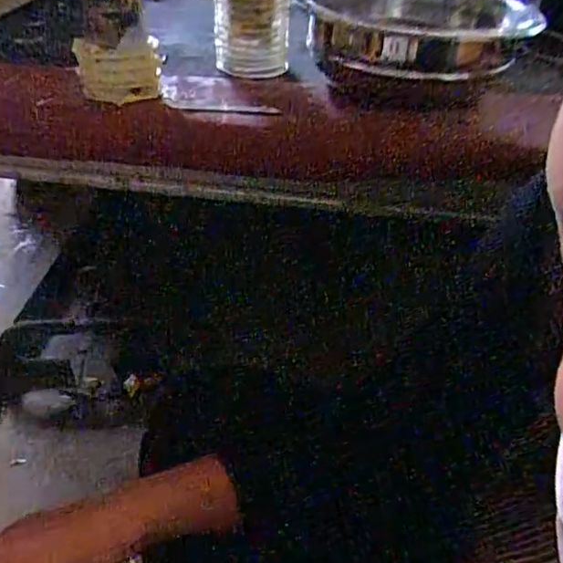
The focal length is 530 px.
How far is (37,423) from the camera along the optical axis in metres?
0.983

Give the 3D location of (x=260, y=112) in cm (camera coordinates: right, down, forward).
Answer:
(-1.9, -15.2, 48.0)

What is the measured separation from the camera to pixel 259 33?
1.763 feet

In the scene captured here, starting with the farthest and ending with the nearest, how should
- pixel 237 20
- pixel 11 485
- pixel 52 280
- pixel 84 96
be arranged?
pixel 52 280 → pixel 11 485 → pixel 237 20 → pixel 84 96

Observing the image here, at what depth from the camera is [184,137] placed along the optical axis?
48.3 centimetres

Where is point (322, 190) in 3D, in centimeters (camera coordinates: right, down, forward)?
(4.1, -9.1, 53.0)

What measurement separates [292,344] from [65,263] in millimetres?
592

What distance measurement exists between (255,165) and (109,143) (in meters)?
0.142

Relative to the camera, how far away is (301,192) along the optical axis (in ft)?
1.740

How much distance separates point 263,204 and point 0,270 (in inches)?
41.73

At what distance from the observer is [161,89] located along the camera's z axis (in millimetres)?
513

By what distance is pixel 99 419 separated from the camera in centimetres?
99.4

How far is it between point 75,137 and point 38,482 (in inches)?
27.93

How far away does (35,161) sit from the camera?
0.528 m

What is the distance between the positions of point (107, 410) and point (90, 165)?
62.5cm

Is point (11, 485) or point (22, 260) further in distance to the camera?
point (22, 260)

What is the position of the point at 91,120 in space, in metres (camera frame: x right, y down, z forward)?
(-0.177, -0.149, 0.491)

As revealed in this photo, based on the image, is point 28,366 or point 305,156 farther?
point 28,366

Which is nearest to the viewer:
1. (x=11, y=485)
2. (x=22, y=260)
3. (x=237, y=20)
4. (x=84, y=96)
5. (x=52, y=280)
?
(x=84, y=96)

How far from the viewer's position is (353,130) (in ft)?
1.612

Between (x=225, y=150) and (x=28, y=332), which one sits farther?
(x=28, y=332)

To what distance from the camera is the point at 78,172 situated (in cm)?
53.3
